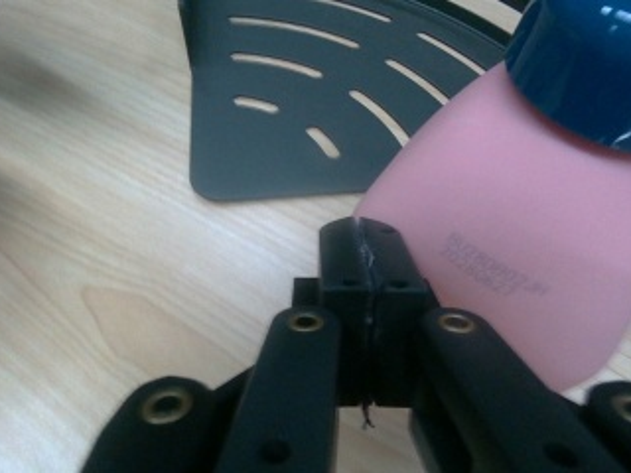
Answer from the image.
(1) Checking: how far is the corner shelf at <330, 119> from my camera right now? A rough figure will do.
Solution: I'd estimate 230 millimetres.
(2) From this vantage point, how far off is the matt pink plastic bottle at <525, 267>? A rough figure will do.
Solution: The matt pink plastic bottle at <525, 267> sits about 88 millimetres away.
(3) The spot at <101, 32> is it farther from camera than the spot at <586, 32>? Return a boolean.
Solution: True
(4) Say which is nearer to the lens: the spot at <66, 52> or the spot at <113, 172>.
Solution: Should be the spot at <113, 172>.
(5) Can you tell how far the spot at <10, 121> is from the camera? A rough figure will do.
Solution: It's roughly 217 millimetres from the lens.
(6) For the spot at <166, 194> and the spot at <235, 369>, which is farther from the camera?
Solution: the spot at <166, 194>
(7) Could you work out the distance between the corner shelf at <330, 119> and the matt pink plastic bottle at <525, 267>? A rough figure will do.
Solution: I'd say 161 millimetres.
